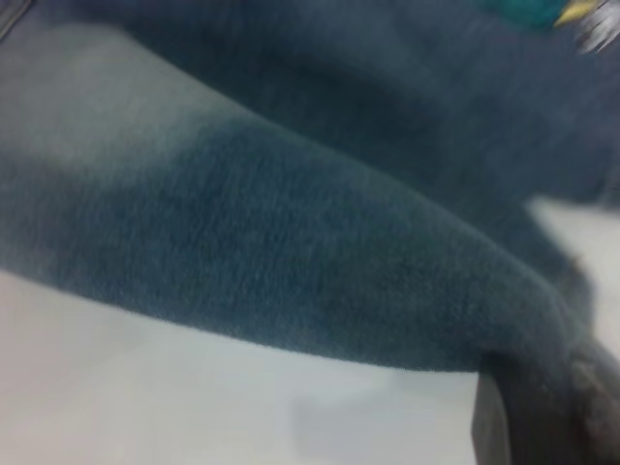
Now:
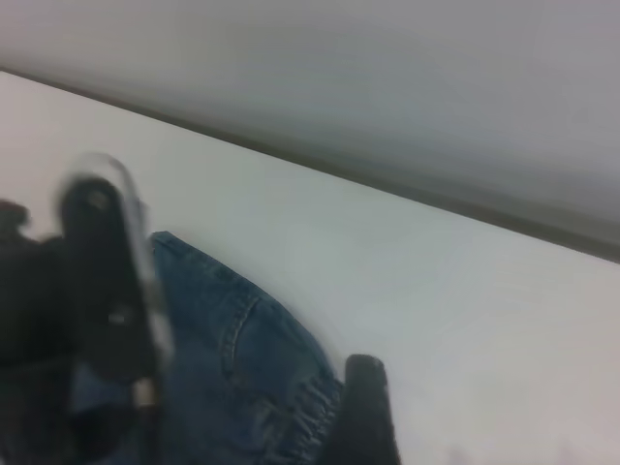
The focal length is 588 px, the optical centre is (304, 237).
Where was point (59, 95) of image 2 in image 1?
out of view
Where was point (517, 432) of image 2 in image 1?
out of view
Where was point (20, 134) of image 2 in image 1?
out of view
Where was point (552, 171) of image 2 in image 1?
out of view
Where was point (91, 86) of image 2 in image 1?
out of view
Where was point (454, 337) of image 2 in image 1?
out of view
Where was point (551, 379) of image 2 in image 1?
out of view
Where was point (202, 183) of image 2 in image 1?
out of view
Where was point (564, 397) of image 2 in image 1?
out of view
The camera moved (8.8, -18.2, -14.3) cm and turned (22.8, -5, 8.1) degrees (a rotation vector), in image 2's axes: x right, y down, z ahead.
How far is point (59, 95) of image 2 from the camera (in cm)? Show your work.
Match in image 1: out of view, so can't triangulate
Depth by eye ≈ 67.2 cm
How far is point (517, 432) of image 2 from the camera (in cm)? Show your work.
Match in image 1: out of view, so can't triangulate
Depth by eye ≈ 44.2 cm
